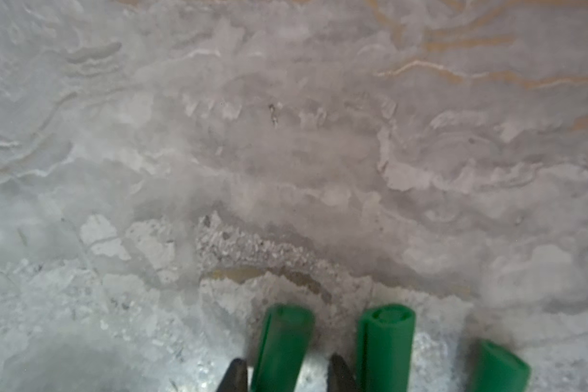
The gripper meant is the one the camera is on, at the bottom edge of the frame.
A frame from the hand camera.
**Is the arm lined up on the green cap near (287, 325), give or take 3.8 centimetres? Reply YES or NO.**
YES.

